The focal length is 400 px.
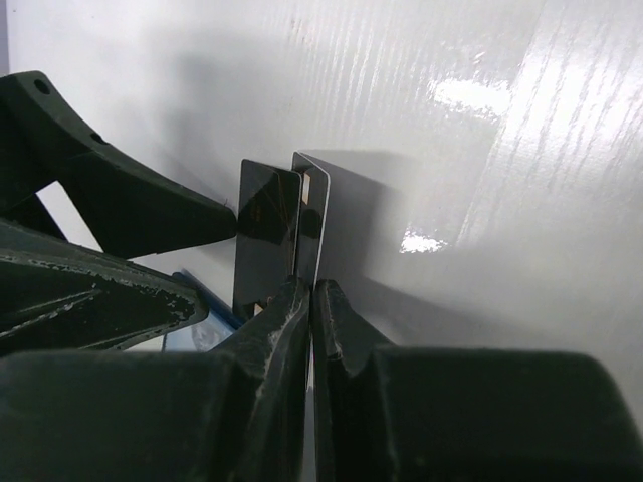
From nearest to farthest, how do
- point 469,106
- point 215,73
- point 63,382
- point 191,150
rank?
point 63,382
point 469,106
point 215,73
point 191,150

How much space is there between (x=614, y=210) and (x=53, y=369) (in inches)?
5.04

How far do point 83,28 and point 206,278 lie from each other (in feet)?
0.744

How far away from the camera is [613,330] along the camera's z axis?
110 millimetres

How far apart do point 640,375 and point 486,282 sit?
0.046 meters

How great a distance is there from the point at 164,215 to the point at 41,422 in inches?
7.01

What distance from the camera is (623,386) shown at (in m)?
0.110

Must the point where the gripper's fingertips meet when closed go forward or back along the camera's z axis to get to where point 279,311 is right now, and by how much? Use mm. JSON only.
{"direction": "back", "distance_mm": 47}

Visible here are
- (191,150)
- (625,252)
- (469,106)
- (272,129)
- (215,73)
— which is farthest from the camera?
(191,150)

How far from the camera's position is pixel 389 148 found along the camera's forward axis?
0.145 metres

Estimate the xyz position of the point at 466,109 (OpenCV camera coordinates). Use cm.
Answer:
(4.8, -4.2, 12.7)

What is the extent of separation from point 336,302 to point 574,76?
0.092 meters

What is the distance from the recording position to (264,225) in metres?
0.180

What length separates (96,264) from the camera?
0.127m

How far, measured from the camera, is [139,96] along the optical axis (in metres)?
0.252

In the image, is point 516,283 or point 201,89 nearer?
point 516,283

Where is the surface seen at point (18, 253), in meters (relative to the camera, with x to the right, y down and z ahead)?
(-0.093, 0.004, 0.120)

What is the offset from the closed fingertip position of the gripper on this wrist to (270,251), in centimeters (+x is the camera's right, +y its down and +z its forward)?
(-2.0, -1.3, 3.0)

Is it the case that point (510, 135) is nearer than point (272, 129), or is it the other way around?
point (510, 135)

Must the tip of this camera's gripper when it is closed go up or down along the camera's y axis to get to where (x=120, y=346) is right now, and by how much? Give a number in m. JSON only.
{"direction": "down", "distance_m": 0.020}

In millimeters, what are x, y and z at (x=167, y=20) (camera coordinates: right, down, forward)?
(-88, -126, 223)

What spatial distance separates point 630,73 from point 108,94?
11.87 inches

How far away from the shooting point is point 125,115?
268 mm

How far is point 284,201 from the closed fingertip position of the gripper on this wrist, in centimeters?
4.1

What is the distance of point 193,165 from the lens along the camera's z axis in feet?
0.731

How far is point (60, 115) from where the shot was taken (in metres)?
0.177

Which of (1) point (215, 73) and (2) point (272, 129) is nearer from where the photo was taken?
(2) point (272, 129)
